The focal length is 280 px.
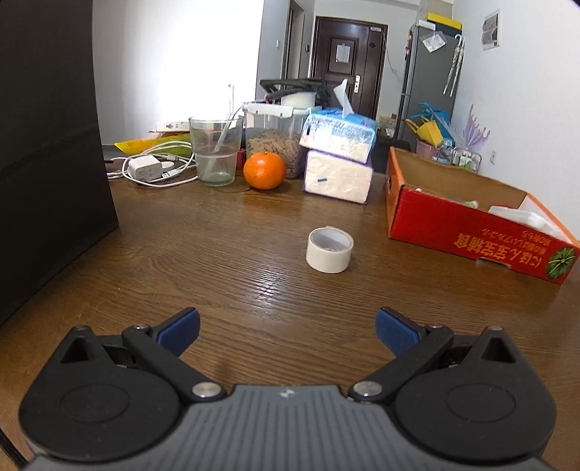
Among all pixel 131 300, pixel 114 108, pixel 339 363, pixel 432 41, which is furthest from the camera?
pixel 114 108

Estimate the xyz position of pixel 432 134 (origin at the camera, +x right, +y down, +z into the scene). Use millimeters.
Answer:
(1297, -931, 2157)

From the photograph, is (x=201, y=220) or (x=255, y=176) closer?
(x=201, y=220)

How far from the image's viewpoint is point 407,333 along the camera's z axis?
0.100 meters

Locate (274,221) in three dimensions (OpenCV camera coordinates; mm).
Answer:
(-19, -17, 336)

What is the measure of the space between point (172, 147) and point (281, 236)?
343 mm

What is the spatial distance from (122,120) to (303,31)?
2.801 metres

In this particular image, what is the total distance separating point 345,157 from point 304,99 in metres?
0.132

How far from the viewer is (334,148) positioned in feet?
1.237

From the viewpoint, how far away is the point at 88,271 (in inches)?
8.80

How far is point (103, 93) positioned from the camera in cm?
272.0

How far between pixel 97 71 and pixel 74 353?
4.227m

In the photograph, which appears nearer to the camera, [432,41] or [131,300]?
[131,300]

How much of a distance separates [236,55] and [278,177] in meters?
2.481

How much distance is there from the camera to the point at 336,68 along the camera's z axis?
12.674ft

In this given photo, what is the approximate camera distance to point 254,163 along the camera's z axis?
15.40 inches

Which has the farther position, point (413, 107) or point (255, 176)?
point (413, 107)

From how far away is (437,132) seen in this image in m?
2.128

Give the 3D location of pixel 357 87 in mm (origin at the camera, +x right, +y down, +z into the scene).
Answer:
(1091, -2417, 3938)

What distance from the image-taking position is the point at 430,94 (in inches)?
91.61

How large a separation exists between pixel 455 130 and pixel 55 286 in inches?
116.08

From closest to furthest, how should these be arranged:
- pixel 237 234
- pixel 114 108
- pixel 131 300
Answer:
pixel 131 300, pixel 237 234, pixel 114 108

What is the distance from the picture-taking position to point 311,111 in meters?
0.404
